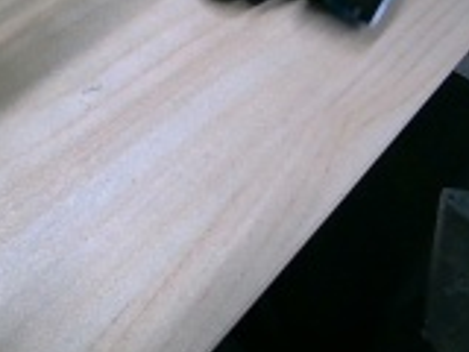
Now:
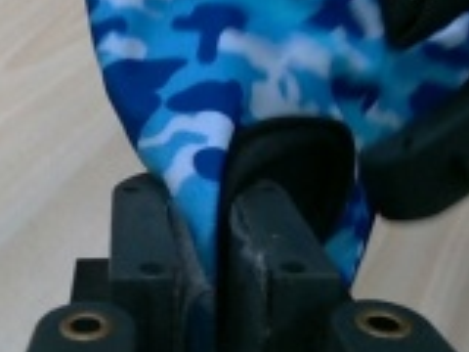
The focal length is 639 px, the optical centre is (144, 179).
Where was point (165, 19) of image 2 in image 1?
out of view
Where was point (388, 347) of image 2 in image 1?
on the gripper
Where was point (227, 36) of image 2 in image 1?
out of view
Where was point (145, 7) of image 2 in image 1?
out of view
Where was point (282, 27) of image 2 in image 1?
out of view
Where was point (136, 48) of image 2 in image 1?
out of view
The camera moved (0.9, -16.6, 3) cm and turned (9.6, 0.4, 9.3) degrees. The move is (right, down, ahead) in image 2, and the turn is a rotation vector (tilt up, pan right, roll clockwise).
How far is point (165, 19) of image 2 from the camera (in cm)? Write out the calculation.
In image 1: out of view, so can't triangulate
Depth by eye ≈ 11.1 cm
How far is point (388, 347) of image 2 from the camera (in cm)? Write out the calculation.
In image 1: it moves with the camera, so can't triangulate
Depth by eye ≈ 6.6 cm
